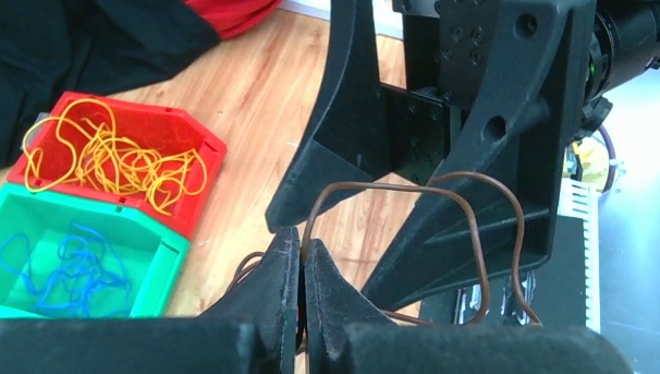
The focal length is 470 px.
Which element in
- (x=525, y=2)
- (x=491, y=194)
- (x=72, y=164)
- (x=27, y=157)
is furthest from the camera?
(x=72, y=164)

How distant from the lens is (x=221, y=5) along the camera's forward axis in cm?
58.8

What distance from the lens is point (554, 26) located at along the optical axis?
0.140m

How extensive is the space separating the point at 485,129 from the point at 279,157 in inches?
16.04

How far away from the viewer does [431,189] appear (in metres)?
0.168

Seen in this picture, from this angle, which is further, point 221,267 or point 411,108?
point 221,267

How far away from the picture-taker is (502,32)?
0.501ft

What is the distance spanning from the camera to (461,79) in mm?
197

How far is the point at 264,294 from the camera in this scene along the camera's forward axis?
0.092 m

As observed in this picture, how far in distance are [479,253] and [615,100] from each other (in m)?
0.544

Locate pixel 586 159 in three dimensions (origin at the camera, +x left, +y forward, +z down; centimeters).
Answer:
(-29.7, 56.0, -3.2)

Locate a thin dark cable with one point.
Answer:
(383,187)

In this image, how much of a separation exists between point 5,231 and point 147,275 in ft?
0.483

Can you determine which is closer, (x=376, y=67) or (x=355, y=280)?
(x=376, y=67)

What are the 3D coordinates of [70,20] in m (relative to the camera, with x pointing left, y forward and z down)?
(0.324, 0.564, -0.208)

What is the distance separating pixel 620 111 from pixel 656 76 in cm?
8.8

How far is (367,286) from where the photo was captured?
17.0 centimetres

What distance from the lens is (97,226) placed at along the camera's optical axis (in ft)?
1.470
